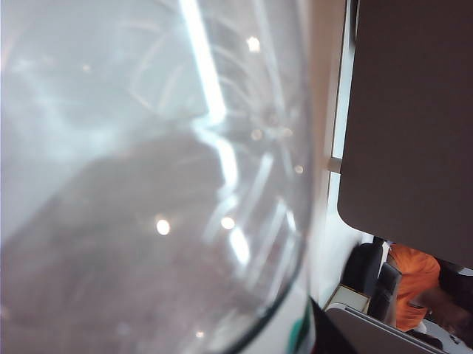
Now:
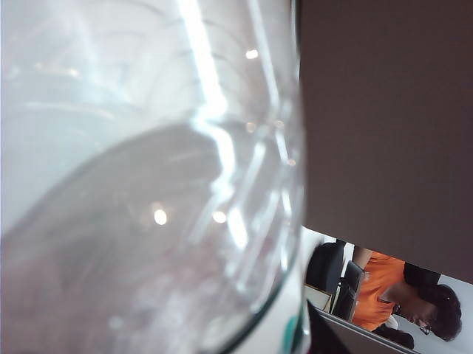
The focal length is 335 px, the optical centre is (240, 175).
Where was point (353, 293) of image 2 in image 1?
[389, 295]
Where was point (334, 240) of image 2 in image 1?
[372, 240]
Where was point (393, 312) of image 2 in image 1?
[424, 317]
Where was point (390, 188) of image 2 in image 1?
[453, 186]
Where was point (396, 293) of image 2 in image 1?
[428, 298]
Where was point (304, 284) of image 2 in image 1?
[341, 284]
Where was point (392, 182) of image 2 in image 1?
[455, 180]
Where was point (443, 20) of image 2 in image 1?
out of view
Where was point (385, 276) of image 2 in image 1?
[418, 281]
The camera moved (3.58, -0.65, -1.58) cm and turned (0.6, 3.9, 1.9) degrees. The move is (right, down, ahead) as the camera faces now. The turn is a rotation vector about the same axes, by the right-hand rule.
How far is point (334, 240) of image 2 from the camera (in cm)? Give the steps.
Match in image 1: (372, 240)
Lens distortion: small
Without the rotation = (372, 240) rotated by (-0.6, -3.9, -1.9) degrees = (349, 238)
Parallax in x = 349 - 334 = 15 px
Pixels from centre = 349 - 240 = 109 px
Depth = (focal length · move right - pixels from centre · move ahead) / parallax = (335 · 3.58 - 109 · (-1.58)) / 15 = (1199.3 - (-172.22)) / 15 = 1371.52 / 15 = 91.4 cm
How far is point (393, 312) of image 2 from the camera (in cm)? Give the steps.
Match in image 1: (424, 317)
Lens distortion: small
Without the rotation = (424, 317) rotated by (-0.6, -3.9, -1.9) degrees = (401, 311)
Parallax in x = 401 - 393 = 8 px, too small to triangulate
Depth ≈ 172.7 cm
